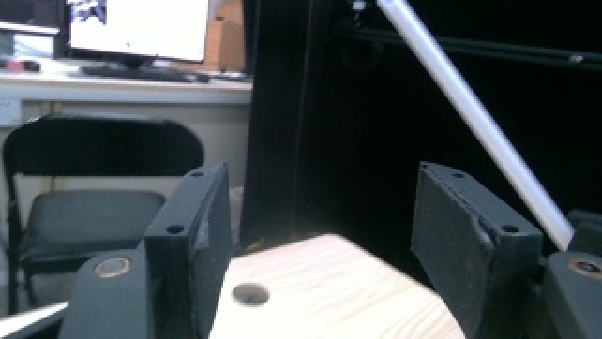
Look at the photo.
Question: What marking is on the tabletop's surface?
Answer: Pale wood grain and a round hole

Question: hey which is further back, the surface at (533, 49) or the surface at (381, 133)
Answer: Looks like the surface at (381, 133).

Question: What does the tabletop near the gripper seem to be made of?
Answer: Light-coloured wood

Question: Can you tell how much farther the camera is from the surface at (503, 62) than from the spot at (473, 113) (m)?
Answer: I'd say 1.02 meters.

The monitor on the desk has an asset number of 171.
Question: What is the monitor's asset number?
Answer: The monitor's asset number is 171.

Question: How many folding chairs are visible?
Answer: There is one folding chair.

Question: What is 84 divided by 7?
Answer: 84 divided by 7 is 12.

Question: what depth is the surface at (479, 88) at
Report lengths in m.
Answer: Close to 1.36 meters.

